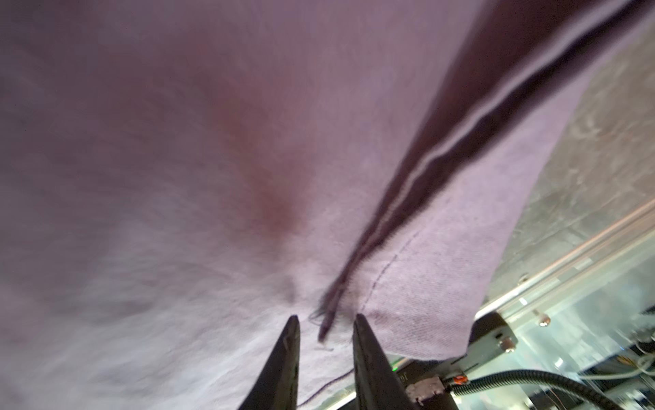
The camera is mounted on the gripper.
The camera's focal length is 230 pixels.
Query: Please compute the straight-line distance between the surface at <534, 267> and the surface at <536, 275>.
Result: 1.4 cm
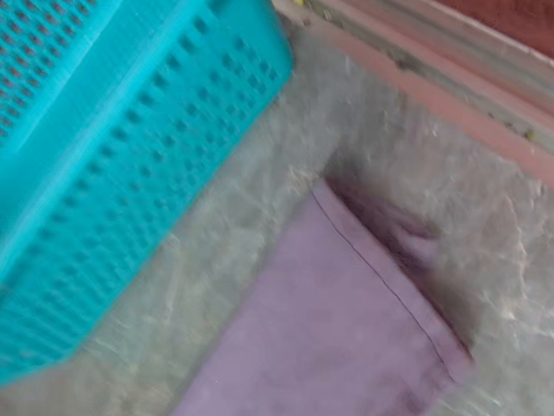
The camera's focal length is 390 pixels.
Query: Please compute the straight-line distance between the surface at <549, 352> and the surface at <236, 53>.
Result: 21.9 cm
